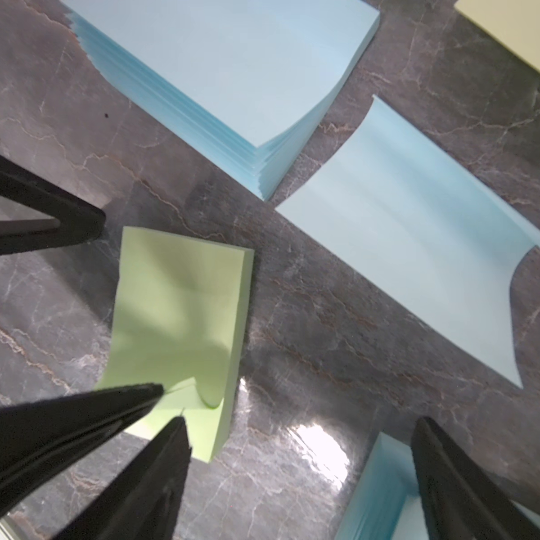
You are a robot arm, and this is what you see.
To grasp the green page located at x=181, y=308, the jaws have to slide left.
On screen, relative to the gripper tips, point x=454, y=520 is lower.
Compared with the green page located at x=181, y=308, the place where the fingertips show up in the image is lower.
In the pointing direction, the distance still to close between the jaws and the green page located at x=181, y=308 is 3.6 cm.
